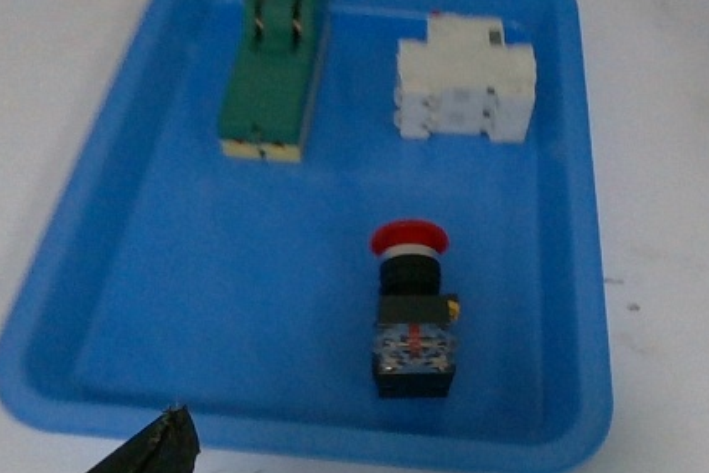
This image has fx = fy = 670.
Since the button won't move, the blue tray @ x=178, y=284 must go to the right in the image to meet it.
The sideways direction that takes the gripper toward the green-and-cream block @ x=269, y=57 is left.
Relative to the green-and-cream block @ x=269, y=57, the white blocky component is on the right in the image.
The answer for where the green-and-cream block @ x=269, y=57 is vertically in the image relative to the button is up.
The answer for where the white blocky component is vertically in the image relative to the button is up.
